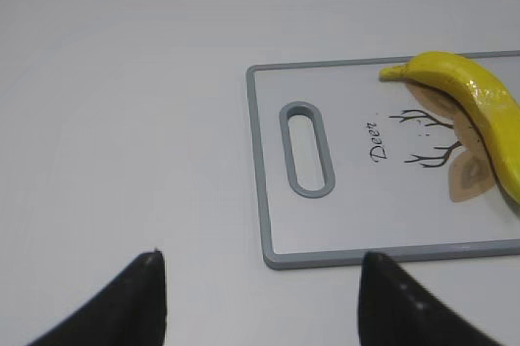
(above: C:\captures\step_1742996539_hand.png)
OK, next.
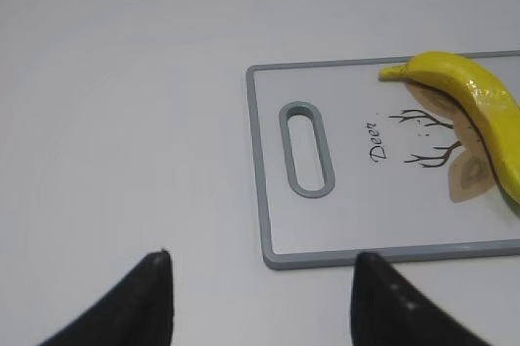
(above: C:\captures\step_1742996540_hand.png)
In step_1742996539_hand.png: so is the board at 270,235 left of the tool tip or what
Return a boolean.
false
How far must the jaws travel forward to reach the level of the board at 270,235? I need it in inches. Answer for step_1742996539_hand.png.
about 9.3 inches
